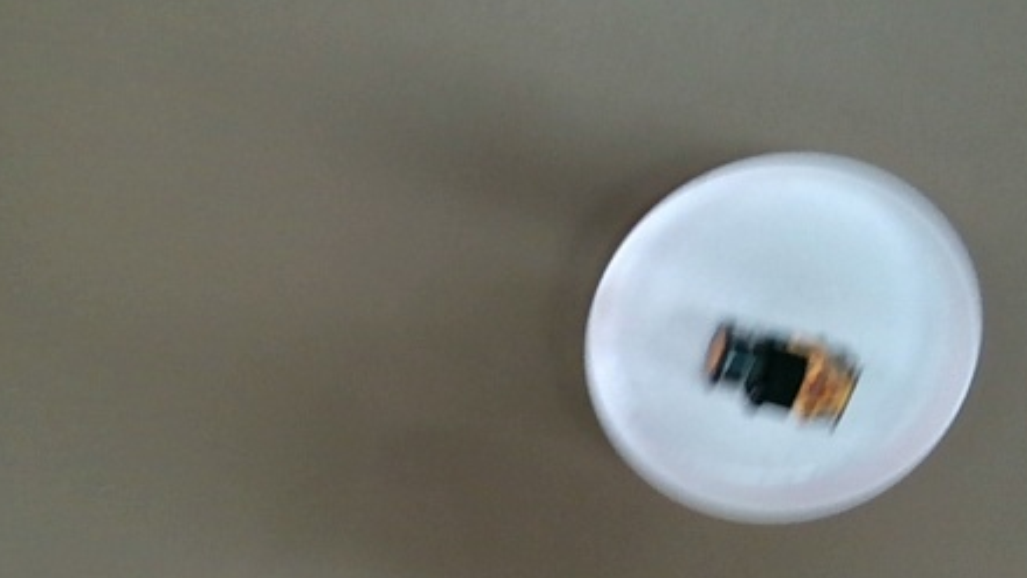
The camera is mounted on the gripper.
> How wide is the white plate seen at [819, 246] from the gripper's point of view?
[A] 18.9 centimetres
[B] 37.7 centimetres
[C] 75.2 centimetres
A
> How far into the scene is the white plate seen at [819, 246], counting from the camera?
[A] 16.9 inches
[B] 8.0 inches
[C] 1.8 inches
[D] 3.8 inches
A
